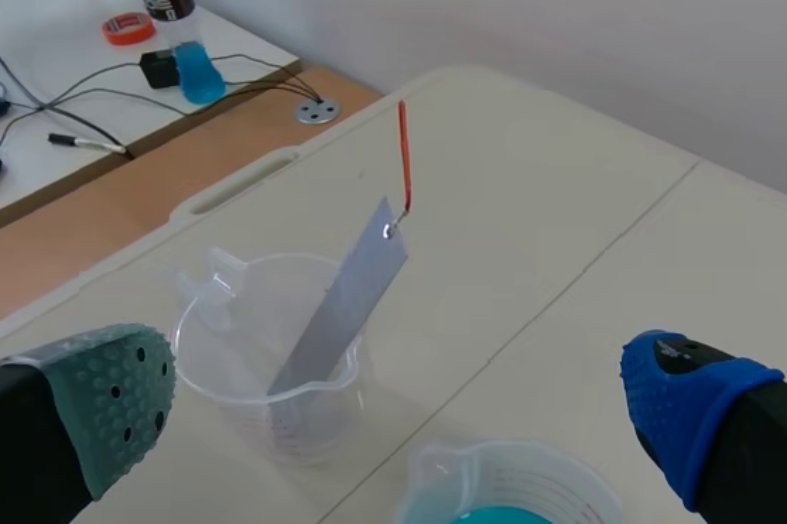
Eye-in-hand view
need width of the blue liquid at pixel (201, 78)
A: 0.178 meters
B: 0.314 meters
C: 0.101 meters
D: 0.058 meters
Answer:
D
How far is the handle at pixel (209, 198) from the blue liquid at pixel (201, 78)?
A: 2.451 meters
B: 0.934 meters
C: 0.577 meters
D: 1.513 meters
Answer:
C
